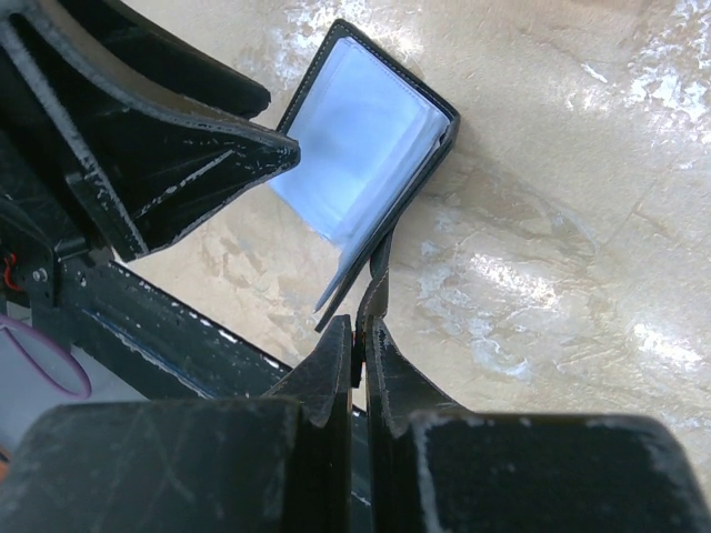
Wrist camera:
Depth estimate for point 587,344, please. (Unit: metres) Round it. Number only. 0.22
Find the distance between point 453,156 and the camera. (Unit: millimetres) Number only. 223
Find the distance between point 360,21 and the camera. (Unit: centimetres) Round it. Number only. 23
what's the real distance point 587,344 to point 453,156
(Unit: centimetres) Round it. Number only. 12
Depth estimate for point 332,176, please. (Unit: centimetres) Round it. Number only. 24
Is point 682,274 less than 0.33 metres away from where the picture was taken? yes
